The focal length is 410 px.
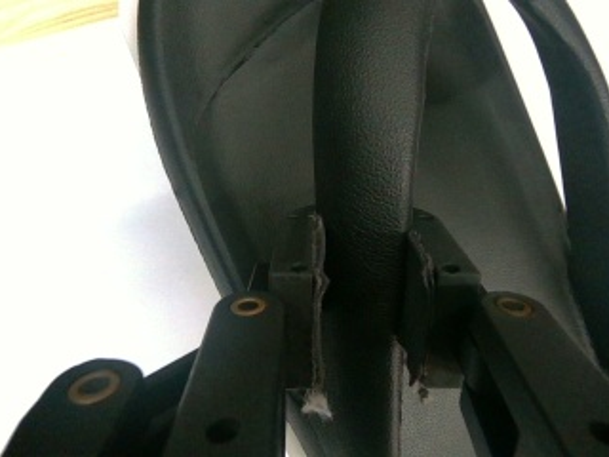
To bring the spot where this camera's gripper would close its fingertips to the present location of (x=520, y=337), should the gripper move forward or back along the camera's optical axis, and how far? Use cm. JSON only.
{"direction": "back", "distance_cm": 4.9}

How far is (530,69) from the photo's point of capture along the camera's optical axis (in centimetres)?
34.2

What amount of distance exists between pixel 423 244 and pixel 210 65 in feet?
0.308

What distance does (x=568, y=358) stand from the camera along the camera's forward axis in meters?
0.059

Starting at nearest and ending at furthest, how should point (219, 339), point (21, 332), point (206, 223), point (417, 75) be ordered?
1. point (219, 339)
2. point (417, 75)
3. point (206, 223)
4. point (21, 332)

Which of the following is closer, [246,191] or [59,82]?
[246,191]

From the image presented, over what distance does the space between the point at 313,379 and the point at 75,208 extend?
0.282m

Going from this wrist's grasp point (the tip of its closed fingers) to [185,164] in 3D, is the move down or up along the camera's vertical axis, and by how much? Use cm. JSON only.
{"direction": "up", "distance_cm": 2.7}

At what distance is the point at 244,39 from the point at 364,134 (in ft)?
0.250

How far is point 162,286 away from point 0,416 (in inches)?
5.47

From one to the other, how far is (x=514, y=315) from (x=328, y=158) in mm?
50

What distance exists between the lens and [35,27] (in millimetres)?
311

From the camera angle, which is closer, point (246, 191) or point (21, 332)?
point (246, 191)

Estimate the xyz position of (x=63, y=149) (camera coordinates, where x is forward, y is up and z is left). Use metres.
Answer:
(0.304, 0.057, 0.174)

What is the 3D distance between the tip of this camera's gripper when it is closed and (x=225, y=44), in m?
0.084

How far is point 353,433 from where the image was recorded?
11.1cm

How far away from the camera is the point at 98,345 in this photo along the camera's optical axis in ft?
0.986

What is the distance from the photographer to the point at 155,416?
0.062 meters

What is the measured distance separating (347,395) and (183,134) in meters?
0.090

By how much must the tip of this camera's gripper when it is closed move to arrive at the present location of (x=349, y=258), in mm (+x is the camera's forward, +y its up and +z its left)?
(-17, 1, 3)

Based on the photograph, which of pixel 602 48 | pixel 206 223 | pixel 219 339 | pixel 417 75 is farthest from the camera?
pixel 602 48

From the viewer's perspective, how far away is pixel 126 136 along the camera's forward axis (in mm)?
309

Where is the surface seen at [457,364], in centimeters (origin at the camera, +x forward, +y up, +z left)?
(8.1, -2.7, -3.0)

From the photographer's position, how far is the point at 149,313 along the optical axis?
305 millimetres

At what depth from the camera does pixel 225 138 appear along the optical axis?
0.136m

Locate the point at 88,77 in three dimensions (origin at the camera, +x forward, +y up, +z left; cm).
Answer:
(30.8, 11.2, 15.9)

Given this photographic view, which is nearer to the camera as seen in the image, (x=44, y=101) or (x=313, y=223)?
(x=313, y=223)
